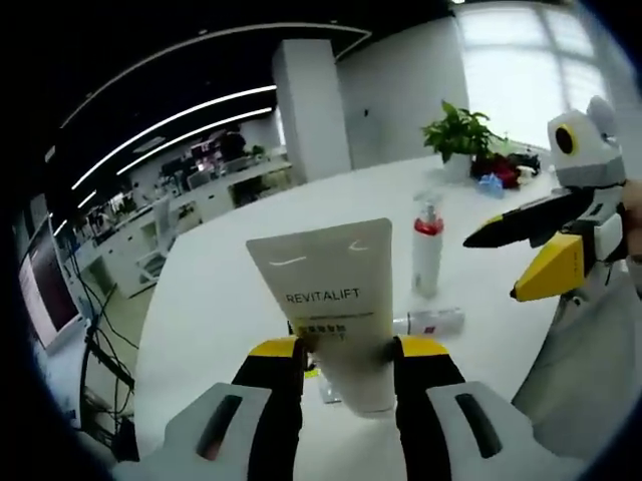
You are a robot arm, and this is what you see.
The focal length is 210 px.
Question: Compute the norm of the vector from the white REVITALIFT tube at (326, 291) to the potted plant at (459, 130). A rough figure will do.
Answer: 1.04 metres.

Question: How far is the white table at (231, 291) from me, looking through this camera? A rough figure will do.
Answer: 0.43 metres.

Question: If you stretched a string from the surface at (486, 370) straight to the small white bottle at (431, 322), how long would it be? A rough figure will do.
Answer: 0.11 metres.

Question: What depth does the camera see the small white bottle at (431, 322) at? A rough figure will do.
Answer: 0.26 metres.

Question: The surface at (486, 370) or the white REVITALIFT tube at (326, 291): which one is farther away from the camera?
Answer: The surface at (486, 370).

